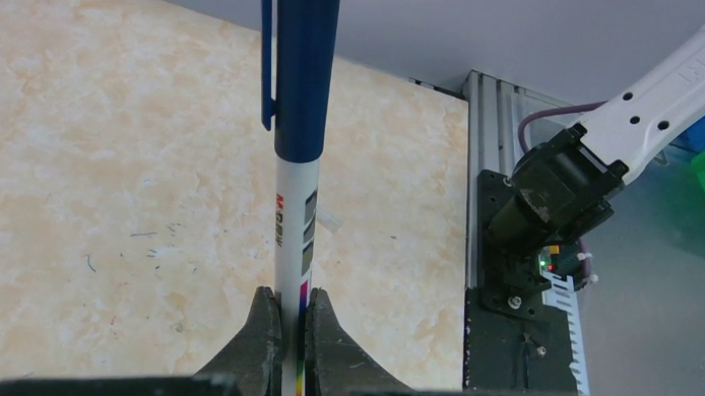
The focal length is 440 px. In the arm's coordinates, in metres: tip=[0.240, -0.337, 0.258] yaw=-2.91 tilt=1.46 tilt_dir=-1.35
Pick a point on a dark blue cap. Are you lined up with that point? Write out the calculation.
Dark blue cap: at (304, 71)
Spot straight below the gripper: (296, 300)
Offset right in the image ≈ -0.010 m
Offset up in the image ≈ 0.005 m
Image right, in the arm's axes = (cos(yaw), sin(yaw)) = (cos(-2.91), sin(-2.91)) = (-0.973, -0.230)
Image up, in the arm's axes = (-sin(yaw), cos(yaw)) = (0.230, -0.973)
Move = offset right × image right + offset up × image up = -0.010 × (-0.973, -0.230) + 0.005 × (0.230, -0.973) = (0.011, -0.003) m
New position = tip + move = (0.240, -0.337) + (0.011, -0.003) = (0.251, -0.340) m
Distance to move = √(0.011² + (-0.003)²) = 0.011 m
Lined up (within 0.02 m)? 0.011 < 0.02, so yes
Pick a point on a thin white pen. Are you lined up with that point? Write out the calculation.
Thin white pen: at (296, 234)
Spot straight below the gripper: (296, 300)
Offset right in the image ≈ -0.006 m
Offset up in the image ≈ -0.005 m (measured parallel to the ground, though from here the point appears above the landing spot)
Image right, in the arm's axes = (cos(yaw), sin(yaw)) = (cos(-2.91), sin(-2.91)) = (-0.973, -0.230)
Image up, in the arm's axes = (-sin(yaw), cos(yaw)) = (0.230, -0.973)
Move = offset right × image right + offset up × image up = -0.006 × (-0.973, -0.230) + (-0.005) × (0.230, -0.973) = (0.005, 0.006) m
New position = tip + move = (0.240, -0.337) + (0.005, 0.006) = (0.245, -0.331) m
Distance to move = √(0.005² + 0.006²) = 0.008 m
Lined up (within 0.02 m)? 0.008 < 0.02, so yes
